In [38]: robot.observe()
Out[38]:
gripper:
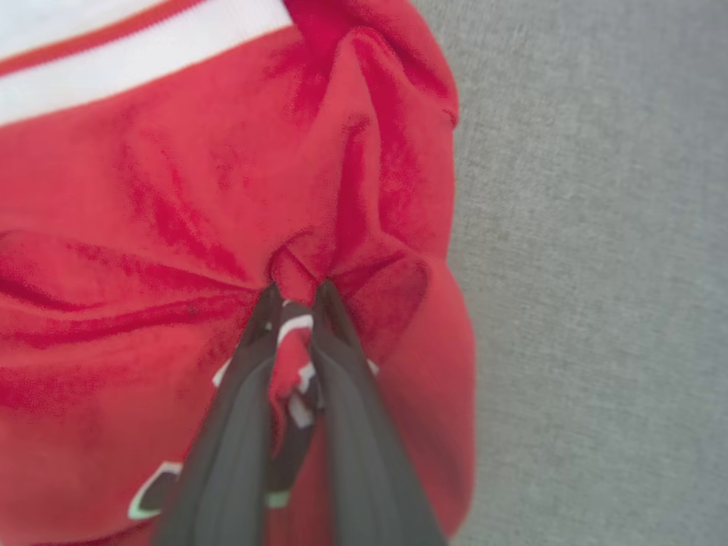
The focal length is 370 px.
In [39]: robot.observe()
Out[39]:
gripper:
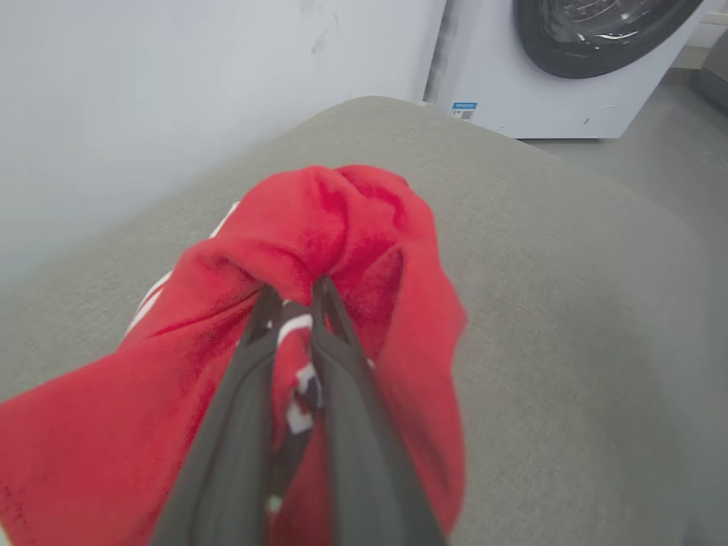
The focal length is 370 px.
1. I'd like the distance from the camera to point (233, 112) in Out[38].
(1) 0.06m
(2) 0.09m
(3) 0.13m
(2) 0.09m
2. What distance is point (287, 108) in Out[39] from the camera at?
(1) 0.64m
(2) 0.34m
(1) 0.64m
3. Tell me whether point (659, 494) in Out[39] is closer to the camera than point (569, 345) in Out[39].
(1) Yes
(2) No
(1) Yes
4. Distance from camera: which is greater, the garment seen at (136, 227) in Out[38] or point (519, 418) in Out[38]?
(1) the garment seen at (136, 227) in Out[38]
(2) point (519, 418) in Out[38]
(2) point (519, 418) in Out[38]
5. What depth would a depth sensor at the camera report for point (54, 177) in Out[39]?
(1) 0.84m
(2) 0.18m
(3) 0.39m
(3) 0.39m
